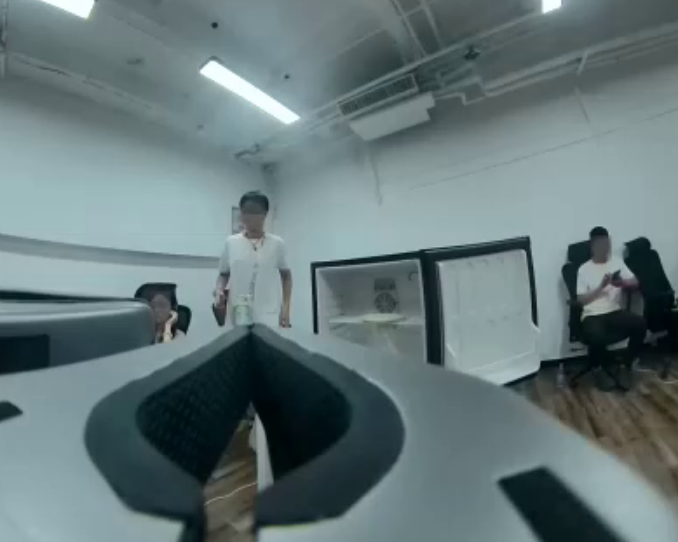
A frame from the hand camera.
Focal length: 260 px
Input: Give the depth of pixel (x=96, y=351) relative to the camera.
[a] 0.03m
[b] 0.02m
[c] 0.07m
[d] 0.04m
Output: c
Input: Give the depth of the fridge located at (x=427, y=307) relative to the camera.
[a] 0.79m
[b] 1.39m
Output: a
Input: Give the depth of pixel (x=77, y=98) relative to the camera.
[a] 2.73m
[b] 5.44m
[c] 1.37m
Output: c
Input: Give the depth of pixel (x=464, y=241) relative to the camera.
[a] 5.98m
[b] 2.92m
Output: b
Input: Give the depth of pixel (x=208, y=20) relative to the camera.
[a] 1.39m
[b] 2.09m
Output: a
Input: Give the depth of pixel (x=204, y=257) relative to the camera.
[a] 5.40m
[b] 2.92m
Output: b
